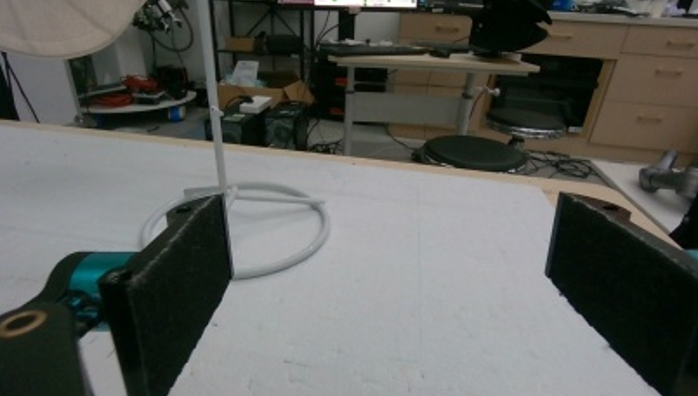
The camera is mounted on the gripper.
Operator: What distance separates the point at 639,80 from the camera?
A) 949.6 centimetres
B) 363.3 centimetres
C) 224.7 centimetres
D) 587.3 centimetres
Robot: C) 224.7 centimetres
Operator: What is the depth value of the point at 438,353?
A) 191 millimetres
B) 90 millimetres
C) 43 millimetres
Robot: A) 191 millimetres
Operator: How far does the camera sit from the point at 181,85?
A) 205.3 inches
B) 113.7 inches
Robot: B) 113.7 inches
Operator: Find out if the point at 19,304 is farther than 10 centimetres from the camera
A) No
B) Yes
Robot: B) Yes
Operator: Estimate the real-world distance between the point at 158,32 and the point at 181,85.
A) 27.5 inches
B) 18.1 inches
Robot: B) 18.1 inches
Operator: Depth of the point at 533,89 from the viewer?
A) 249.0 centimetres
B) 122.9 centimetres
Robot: A) 249.0 centimetres
